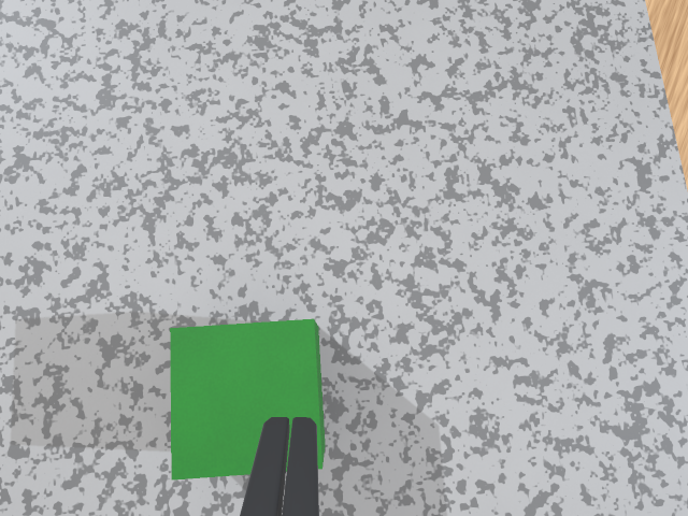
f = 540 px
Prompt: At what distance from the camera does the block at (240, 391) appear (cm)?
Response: about 15.5 cm

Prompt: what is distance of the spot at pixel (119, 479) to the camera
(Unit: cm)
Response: about 19.0 cm

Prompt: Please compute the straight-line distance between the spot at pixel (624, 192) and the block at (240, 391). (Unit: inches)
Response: about 6.4 in

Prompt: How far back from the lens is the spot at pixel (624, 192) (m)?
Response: about 0.212 m

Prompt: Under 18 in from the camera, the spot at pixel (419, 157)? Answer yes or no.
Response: yes

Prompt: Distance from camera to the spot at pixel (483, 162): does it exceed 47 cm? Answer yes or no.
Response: no

